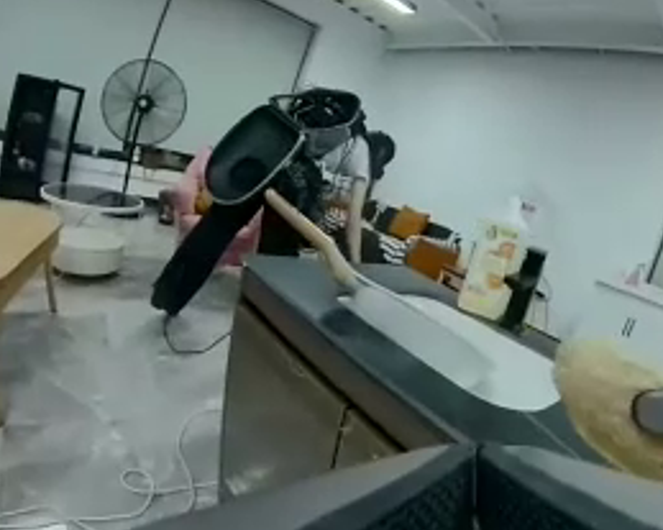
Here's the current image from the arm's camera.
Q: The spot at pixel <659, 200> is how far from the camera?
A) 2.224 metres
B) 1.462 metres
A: A)
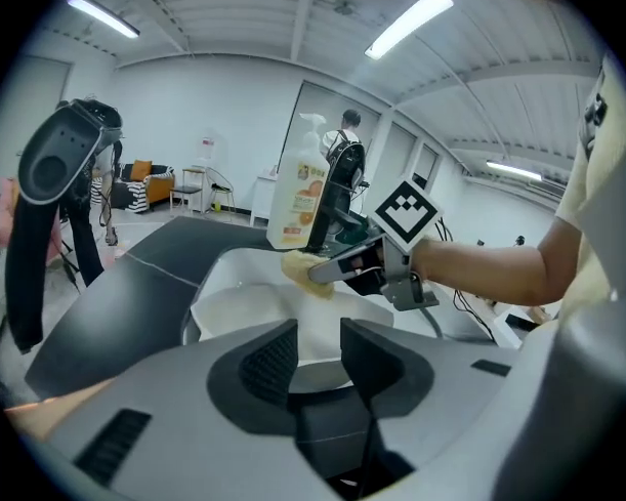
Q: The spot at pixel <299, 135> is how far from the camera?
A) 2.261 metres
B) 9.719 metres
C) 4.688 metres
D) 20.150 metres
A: A)
